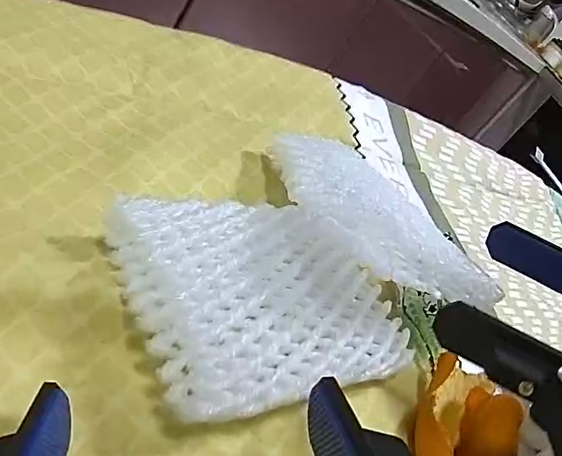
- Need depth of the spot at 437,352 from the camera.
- 22.0 centimetres.
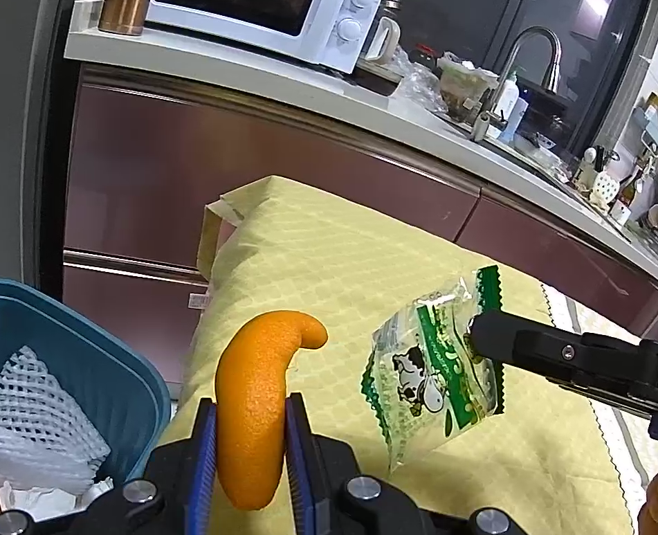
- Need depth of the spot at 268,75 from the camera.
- 56.7 centimetres.
